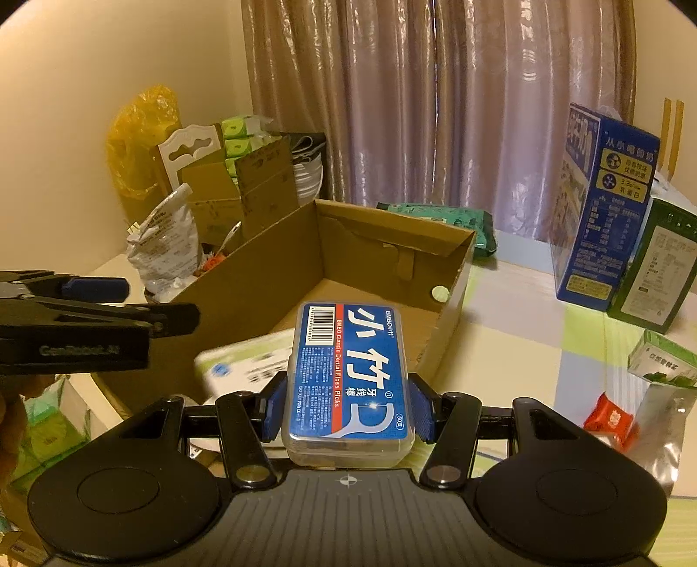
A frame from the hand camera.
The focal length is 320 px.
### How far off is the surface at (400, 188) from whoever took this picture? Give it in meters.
It's about 1.411 m away.

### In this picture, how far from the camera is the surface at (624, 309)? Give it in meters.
Its depth is about 0.341 m.

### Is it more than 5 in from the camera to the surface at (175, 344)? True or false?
True

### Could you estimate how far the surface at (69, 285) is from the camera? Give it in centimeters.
It's roughly 15.7 cm from the lens.

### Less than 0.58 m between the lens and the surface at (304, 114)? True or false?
False

